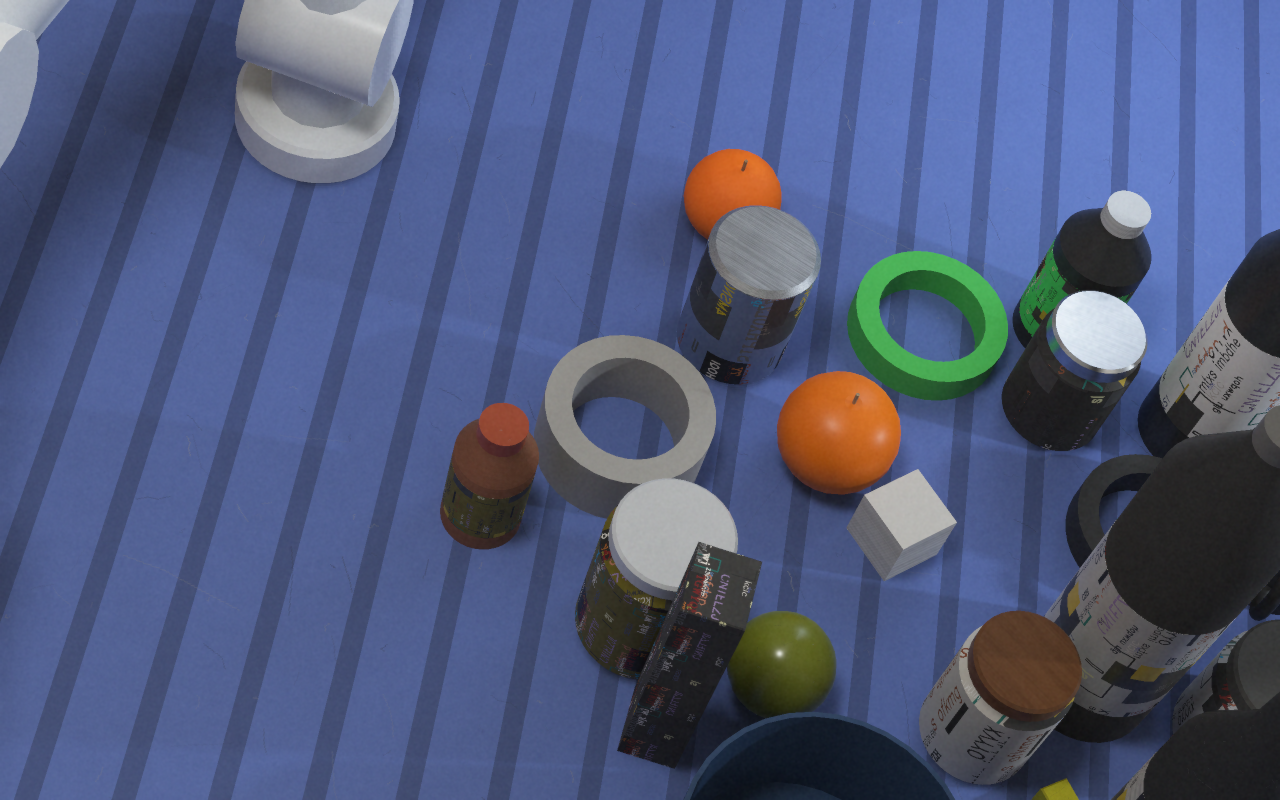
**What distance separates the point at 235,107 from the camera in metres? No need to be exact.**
1.5 m

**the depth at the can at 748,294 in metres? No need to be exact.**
1.4 m

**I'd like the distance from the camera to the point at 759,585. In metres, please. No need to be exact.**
1.4 m

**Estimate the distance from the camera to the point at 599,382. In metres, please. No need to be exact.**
1.5 m

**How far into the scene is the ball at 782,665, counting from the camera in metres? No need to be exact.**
1.3 m

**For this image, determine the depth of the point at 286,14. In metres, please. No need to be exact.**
1.4 m

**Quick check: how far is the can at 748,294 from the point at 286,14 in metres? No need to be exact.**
0.3 m

